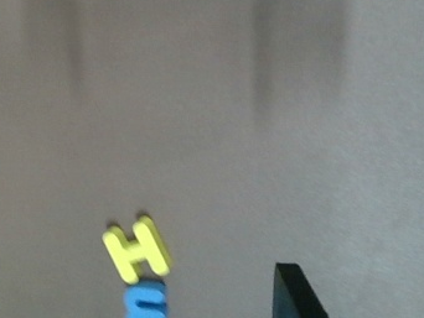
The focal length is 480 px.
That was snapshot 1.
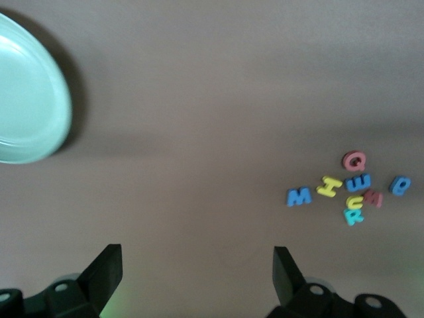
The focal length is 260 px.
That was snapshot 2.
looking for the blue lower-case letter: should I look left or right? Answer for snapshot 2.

right

